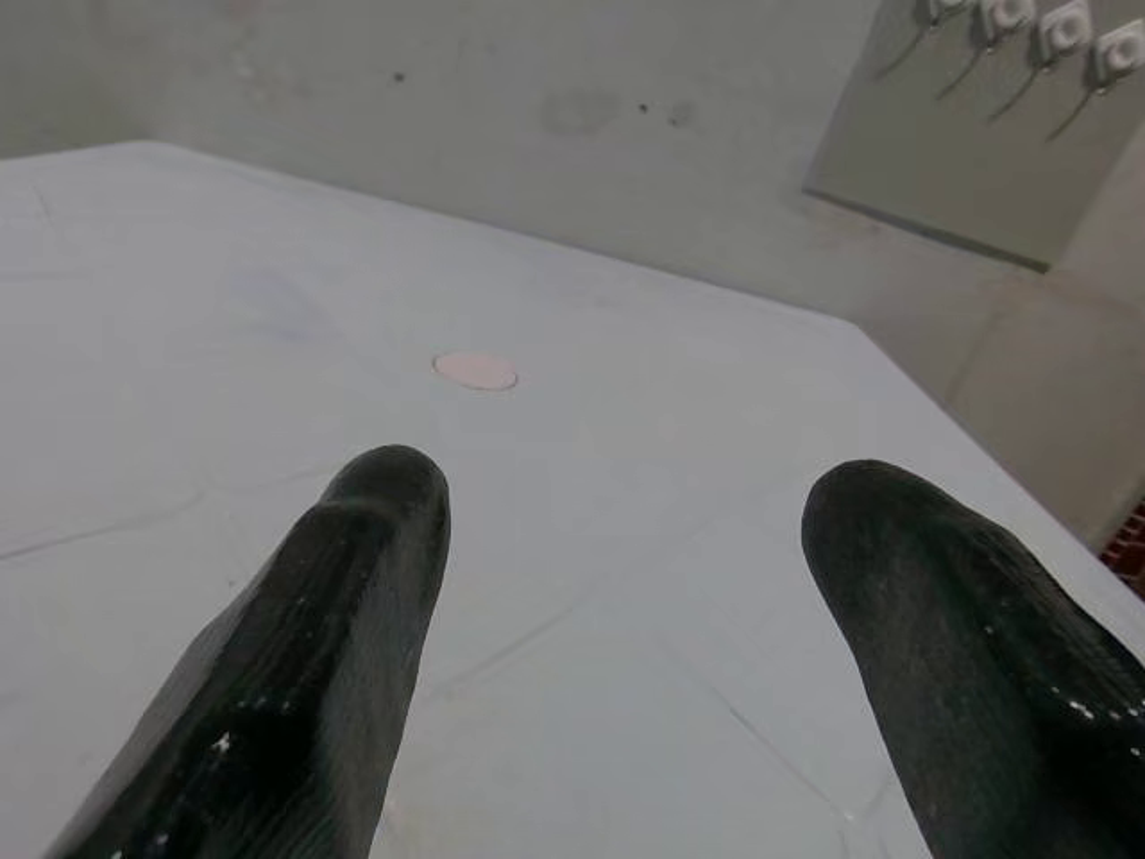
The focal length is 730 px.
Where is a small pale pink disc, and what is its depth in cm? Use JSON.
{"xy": [473, 369], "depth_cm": 42.5}
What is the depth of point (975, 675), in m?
0.07
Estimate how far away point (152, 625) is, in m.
0.20
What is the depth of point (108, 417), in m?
0.28
